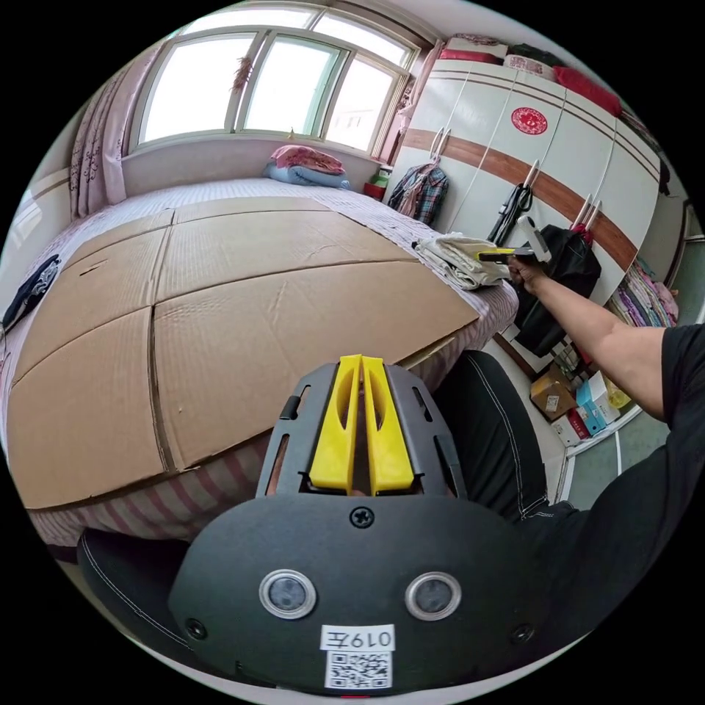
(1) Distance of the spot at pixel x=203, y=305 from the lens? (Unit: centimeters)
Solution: 25.7 cm
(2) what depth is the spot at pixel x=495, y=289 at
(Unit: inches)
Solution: 29.5 in
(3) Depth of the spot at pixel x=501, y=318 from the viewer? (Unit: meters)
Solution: 0.723 m
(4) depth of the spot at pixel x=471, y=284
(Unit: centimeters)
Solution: 59.6 cm
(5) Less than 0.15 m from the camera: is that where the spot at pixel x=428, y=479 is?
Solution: Yes
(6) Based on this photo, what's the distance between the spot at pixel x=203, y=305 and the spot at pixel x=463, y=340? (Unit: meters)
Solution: 0.527 m
